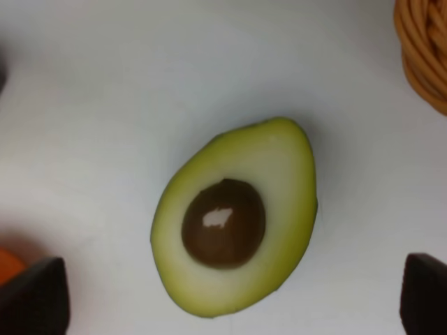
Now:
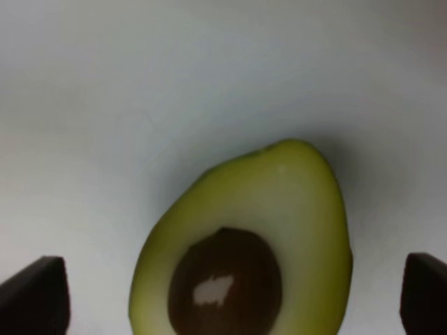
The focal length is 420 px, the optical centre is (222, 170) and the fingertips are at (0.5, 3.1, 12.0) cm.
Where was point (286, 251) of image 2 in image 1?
[270, 197]
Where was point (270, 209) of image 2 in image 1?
[261, 167]
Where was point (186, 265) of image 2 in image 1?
[197, 201]
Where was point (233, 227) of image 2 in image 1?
[233, 178]
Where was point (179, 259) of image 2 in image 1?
[192, 200]
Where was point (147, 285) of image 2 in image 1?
[166, 218]
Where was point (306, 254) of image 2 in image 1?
[285, 200]
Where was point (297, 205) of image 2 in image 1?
[281, 165]
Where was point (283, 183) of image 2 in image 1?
[273, 149]
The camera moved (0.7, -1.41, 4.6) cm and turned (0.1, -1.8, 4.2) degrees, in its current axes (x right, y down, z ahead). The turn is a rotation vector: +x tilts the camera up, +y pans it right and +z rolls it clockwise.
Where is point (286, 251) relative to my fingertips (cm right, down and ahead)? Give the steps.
Match in image 1: (270, 197)
Lens distortion: small
Without the rotation = (270, 197) rotated by (-0.1, 1.8, -4.2) degrees = (285, 194)
Disparity in y = 194 - 251 = -57 px
Pixels from centre = 194 - 170 = 24 px
Depth = (focal length * move down - pixels from centre * move ahead) / disparity = (420 * (-1.41) - 24 * 4.6) / (-57) = (-592.2 - 110.4) / (-57) = -702.6 / (-57) = 12.3 cm
Right of the camera = (x - centre x) * depth / focal length = (286 - 222) * 12.3 / 420 = 1.9 cm
Down from the camera = (y - centre y) * depth / focal length = (251 - 170) * 12.3 / 420 = 2.4 cm
From the fingertips = (right, down, depth) - fingertips = (1.9, 2.4, 12.3) - (0.5, 3.1, 12.0) = (1.4, -0.7, 0.3) cm
Would the fingertips close on that exact spot? maybe
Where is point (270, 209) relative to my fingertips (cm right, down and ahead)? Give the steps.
Match in image 1: (261, 167)
Lens distortion: small
Without the rotation = (261, 167) rotated by (-0.1, 1.8, -4.2) degrees = (274, 164)
Disparity in y = 164 - 209 = -45 px
Pixels from centre = 164 - 170 = -6 px
Depth = (focal length * move down - pixels from centre * move ahead) / disparity = (420 * (-1.41) - (-6) * 4.6) / (-45) = (-592.2 - (-27.6)) / (-45) = -564.6 / (-45) = 12.5 cm
Right of the camera = (x - centre x) * depth / focal length = (270 - 222) * 12.5 / 420 = 1.4 cm
Down from the camera = (y - centre y) * depth / focal length = (209 - 170) * 12.5 / 420 = 1.2 cm
From the fingertips = (right, down, depth) - fingertips = (1.4, 1.2, 12.5) - (0.5, 3.1, 12.0) = (0.9, -1.9, 0.5) cm
Would the fingertips close on that exact spot? maybe
